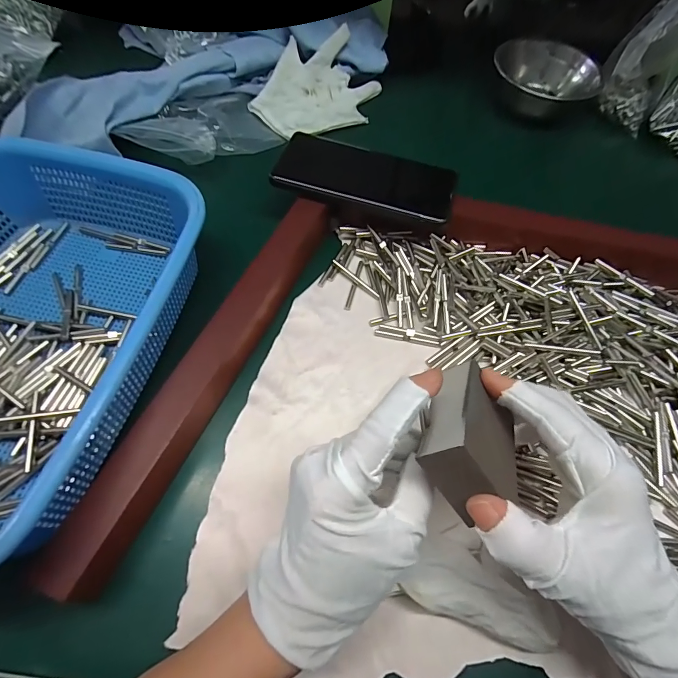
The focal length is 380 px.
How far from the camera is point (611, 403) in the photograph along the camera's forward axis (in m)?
0.291

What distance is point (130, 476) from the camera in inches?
8.77

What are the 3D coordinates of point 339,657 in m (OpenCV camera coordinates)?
(0.000, 0.180, 0.218)

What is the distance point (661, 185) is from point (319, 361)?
0.491 meters

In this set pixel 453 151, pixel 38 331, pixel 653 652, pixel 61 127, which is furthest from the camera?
pixel 453 151

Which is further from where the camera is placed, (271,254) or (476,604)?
(271,254)

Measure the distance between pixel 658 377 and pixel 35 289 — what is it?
0.499 meters

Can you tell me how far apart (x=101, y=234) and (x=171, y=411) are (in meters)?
0.201

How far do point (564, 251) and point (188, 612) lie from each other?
39.3 centimetres

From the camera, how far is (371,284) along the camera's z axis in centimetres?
34.4

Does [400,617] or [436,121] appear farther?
[436,121]

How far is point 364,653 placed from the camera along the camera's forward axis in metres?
0.219

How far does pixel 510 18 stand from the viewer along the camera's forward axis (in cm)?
53.9

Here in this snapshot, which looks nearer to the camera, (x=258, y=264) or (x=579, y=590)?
(x=579, y=590)

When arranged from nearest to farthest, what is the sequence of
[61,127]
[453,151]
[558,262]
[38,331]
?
[38,331]
[558,262]
[61,127]
[453,151]

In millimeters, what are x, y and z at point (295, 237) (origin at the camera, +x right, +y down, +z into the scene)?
(-37, -86, 325)

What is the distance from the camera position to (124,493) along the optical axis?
0.217 m

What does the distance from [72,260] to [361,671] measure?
1.212 feet

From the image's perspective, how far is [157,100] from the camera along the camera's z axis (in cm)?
40.0

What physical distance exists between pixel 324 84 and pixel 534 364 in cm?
39.8

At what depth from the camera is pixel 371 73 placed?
462mm

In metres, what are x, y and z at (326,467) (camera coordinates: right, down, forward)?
(-0.006, 0.057, 0.169)

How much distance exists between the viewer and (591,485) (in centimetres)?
17.1
